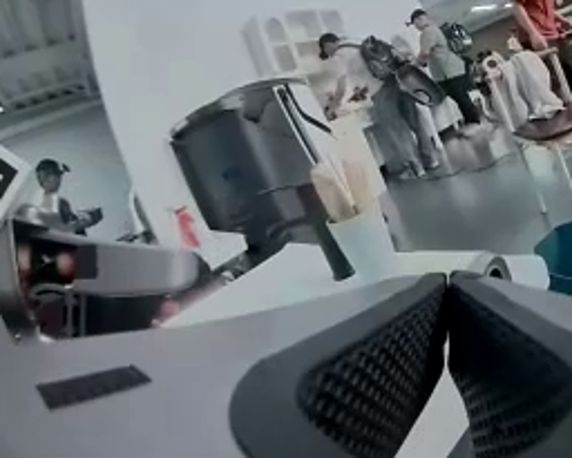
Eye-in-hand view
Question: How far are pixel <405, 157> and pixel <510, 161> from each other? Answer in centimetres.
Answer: 93

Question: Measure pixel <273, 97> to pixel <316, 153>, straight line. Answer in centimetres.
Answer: 35

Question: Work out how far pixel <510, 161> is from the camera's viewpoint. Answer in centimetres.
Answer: 195

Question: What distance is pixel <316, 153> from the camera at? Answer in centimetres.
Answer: 175

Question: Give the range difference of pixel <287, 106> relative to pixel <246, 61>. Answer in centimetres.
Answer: -100

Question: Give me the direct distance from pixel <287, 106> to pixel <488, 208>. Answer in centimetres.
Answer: 118

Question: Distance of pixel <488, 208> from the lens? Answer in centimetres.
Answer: 158

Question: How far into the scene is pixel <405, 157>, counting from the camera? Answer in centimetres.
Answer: 268

